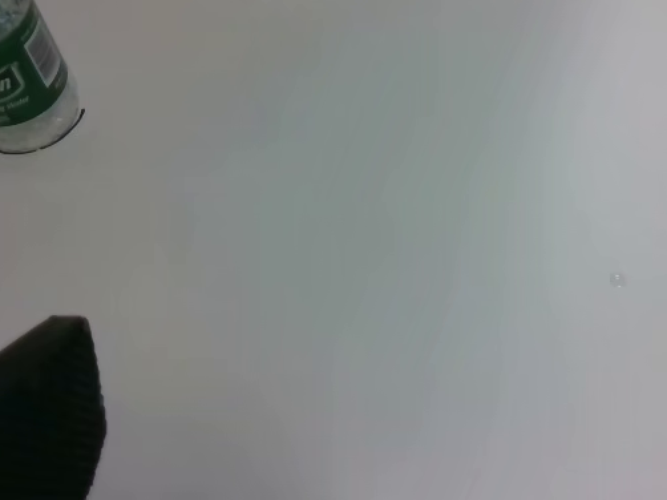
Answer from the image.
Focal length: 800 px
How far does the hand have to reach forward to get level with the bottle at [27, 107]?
Around 0.295 meters to go.

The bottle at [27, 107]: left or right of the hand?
Left, I think.

